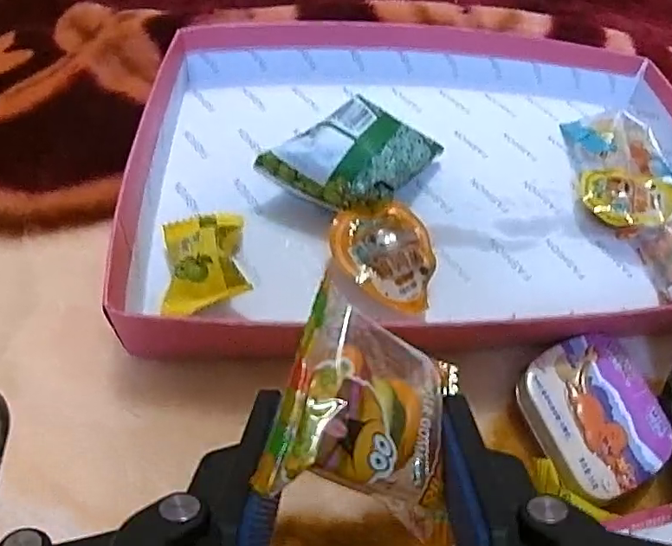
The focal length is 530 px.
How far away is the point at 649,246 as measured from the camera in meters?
0.210

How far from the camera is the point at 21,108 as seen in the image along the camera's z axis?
0.259m

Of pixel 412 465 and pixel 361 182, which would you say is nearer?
pixel 412 465

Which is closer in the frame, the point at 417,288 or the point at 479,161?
the point at 417,288

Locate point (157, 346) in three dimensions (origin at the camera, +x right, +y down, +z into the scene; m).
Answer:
(-0.061, 0.025, 0.171)

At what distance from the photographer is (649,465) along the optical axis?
5.82 inches

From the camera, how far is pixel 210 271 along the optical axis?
18.2 centimetres

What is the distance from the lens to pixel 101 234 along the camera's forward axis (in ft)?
0.692

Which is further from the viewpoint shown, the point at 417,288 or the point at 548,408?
the point at 417,288

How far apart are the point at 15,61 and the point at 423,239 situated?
30.3 centimetres

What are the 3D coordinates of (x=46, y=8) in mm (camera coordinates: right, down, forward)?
(-243, -219, 353)

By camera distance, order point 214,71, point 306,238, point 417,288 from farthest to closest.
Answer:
point 214,71 > point 306,238 > point 417,288

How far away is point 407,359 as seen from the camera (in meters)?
0.113

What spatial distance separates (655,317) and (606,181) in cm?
7.7

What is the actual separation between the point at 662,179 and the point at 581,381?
0.120 meters

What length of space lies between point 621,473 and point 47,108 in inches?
12.61

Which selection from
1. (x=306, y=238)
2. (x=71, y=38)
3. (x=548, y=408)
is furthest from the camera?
(x=71, y=38)

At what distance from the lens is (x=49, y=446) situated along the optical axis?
159 mm

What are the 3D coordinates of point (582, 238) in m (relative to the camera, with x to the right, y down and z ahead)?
(0.111, -0.016, 0.220)

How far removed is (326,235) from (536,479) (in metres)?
0.122

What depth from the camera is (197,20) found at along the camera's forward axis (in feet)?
0.917

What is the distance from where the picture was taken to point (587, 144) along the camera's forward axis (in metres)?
0.235

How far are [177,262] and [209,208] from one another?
0.042 meters
